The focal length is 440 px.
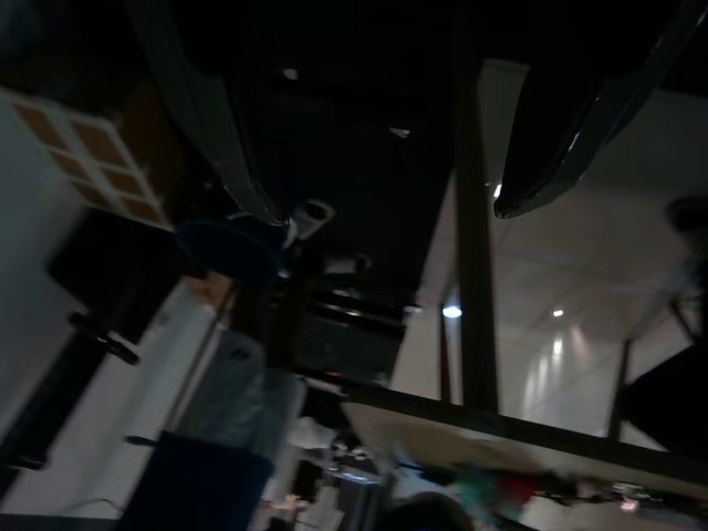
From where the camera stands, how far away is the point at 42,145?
997 millimetres

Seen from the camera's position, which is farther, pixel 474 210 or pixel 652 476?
pixel 474 210

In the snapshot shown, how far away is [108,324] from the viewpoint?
3.685 feet

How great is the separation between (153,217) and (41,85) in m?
0.349

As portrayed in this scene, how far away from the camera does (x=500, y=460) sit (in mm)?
471

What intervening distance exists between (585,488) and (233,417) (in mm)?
831

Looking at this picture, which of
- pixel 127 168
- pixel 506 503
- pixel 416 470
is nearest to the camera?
pixel 506 503

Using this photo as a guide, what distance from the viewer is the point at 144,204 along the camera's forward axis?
3.502ft

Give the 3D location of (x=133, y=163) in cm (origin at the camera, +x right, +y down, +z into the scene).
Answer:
(-47.5, -24.2, 94.4)

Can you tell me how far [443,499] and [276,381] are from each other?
71.2 centimetres

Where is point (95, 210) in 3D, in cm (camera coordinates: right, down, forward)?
(-71.6, -18.1, 121.7)

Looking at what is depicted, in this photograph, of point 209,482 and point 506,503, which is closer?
point 506,503

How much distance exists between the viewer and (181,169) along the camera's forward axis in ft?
3.578

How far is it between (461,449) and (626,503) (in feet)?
0.554

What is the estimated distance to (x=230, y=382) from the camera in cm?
110.8

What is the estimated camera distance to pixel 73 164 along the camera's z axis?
1020mm

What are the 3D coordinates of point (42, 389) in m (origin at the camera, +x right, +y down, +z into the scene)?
(-0.715, 0.259, 1.009)

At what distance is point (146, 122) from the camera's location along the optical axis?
0.936 metres

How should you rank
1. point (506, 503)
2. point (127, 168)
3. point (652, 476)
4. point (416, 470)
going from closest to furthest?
1. point (652, 476)
2. point (506, 503)
3. point (416, 470)
4. point (127, 168)

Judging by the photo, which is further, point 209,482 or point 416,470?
point 209,482

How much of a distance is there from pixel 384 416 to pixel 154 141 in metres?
0.830

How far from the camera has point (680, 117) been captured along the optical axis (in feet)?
2.777

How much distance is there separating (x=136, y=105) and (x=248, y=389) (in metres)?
0.701
